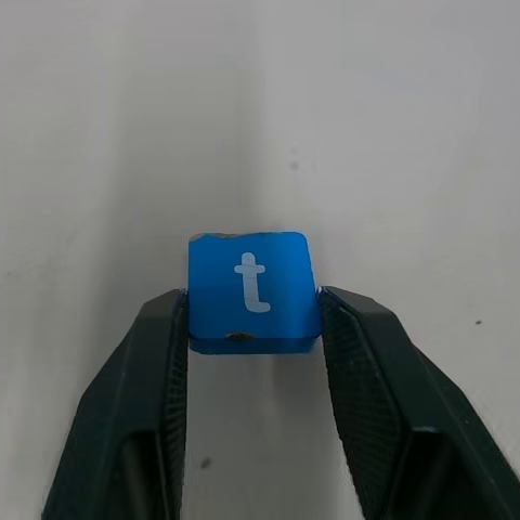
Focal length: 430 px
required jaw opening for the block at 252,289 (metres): 0.03
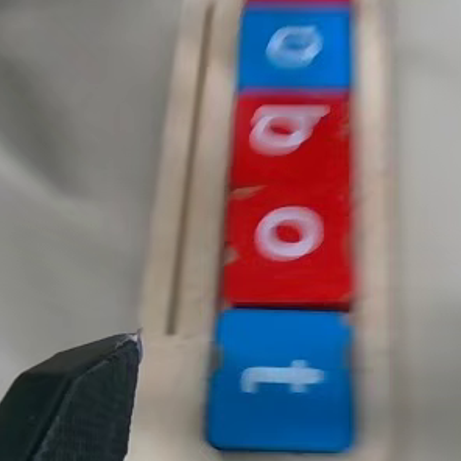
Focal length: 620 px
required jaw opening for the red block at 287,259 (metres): 0.03
